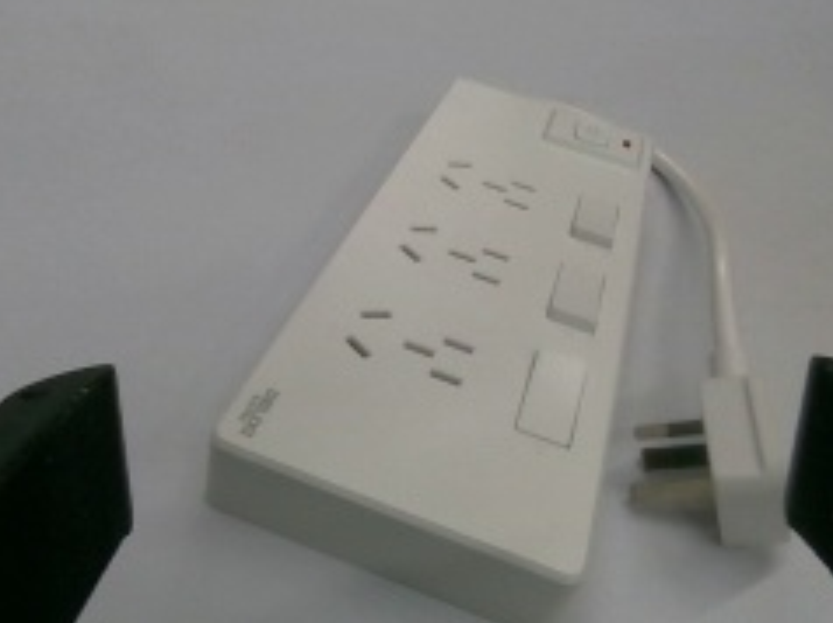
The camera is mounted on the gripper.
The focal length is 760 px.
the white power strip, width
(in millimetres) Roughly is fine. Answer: 84 mm
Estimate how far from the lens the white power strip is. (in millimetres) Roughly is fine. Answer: 205 mm
